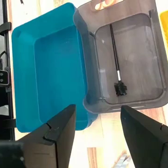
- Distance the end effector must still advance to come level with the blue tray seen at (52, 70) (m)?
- 0.292 m
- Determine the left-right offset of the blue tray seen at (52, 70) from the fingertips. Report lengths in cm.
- 9.7 cm to the left
